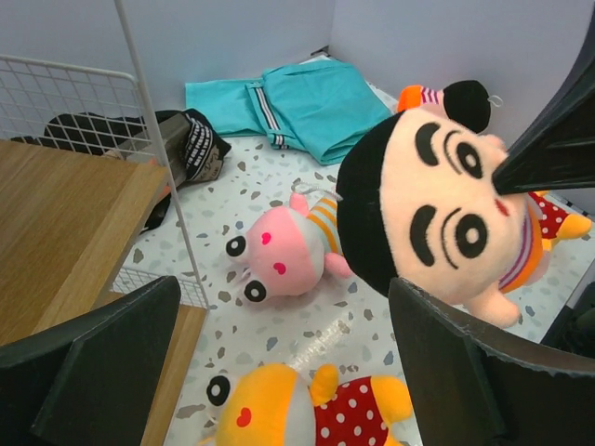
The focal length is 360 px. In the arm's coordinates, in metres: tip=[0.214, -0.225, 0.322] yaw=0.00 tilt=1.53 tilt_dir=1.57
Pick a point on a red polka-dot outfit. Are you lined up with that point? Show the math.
Red polka-dot outfit: at (348, 422)
Where the gripper would land if lowered straight down: (274, 410)
Error right in the picture ≈ 0.069 m
Error up in the picture ≈ -0.005 m
Picture right, in the arm's axes = (cos(yaw), sin(yaw)) = (cos(0.00), sin(0.00)) = (1.000, 0.000)
Picture up, in the arm's axes = (-sin(yaw), cos(yaw)) = (0.000, 1.000)
Move = error right * picture right + error up * picture up = 0.069 * (1.000, 0.000) + (-0.005) * (0.000, 1.000) = (0.069, -0.005) m
New position = tip + move = (0.214, -0.225) + (0.069, -0.005) = (0.283, -0.230) m
Length of the move = sqrt(0.069^2 + (-0.005)^2) = 0.069 m
Lined up (within 0.02 m)? 0.069 >= 0.02, so no
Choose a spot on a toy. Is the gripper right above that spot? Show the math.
Toy: at (288, 248)
Where the gripper would land if lowered straight down: (274, 410)
Error right in the picture ≈ 0.010 m
Error up in the picture ≈ 0.178 m
Picture right, in the arm's axes = (cos(yaw), sin(yaw)) = (cos(0.00), sin(0.00)) = (1.000, 0.000)
Picture up, in the arm's axes = (-sin(yaw), cos(yaw)) = (0.000, 1.000)
Move = error right * picture right + error up * picture up = 0.010 * (1.000, 0.000) + 0.178 * (0.000, 1.000) = (0.010, 0.178) m
New position = tip + move = (0.214, -0.225) + (0.010, 0.178) = (0.224, -0.047) m
Length of the move = sqrt(0.010^2 + 0.178^2) = 0.178 m
Lined up (within 0.02 m)? 0.178 >= 0.02, so no
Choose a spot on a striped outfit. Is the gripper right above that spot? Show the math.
Striped outfit: at (323, 214)
Where the gripper would land if lowered straight down: (274, 410)
Error right in the picture ≈ 0.055 m
Error up in the picture ≈ 0.246 m
Picture right, in the arm's axes = (cos(yaw), sin(yaw)) = (cos(0.00), sin(0.00)) = (1.000, 0.000)
Picture up, in the arm's axes = (-sin(yaw), cos(yaw)) = (0.000, 1.000)
Move = error right * picture right + error up * picture up = 0.055 * (1.000, 0.000) + 0.246 * (0.000, 1.000) = (0.055, 0.246) m
New position = tip + move = (0.214, -0.225) + (0.055, 0.246) = (0.269, 0.021) m
Length of the move = sqrt(0.055^2 + 0.246^2) = 0.252 m
Lined up (within 0.02 m)? 0.252 >= 0.02, so no
